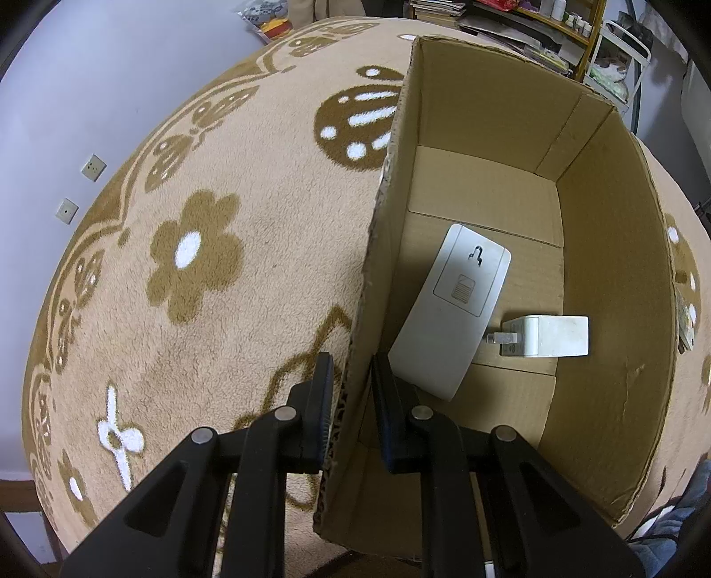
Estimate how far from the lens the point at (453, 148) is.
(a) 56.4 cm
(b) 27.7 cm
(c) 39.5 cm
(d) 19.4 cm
d
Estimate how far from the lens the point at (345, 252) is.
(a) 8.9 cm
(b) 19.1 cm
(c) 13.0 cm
b
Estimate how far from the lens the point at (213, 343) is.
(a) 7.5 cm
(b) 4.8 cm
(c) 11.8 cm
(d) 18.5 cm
d
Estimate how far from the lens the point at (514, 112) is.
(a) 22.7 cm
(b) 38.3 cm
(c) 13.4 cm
c
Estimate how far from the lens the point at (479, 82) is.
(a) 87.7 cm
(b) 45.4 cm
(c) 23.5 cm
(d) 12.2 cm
d
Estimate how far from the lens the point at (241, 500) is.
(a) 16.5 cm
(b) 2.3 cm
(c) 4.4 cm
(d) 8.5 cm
c
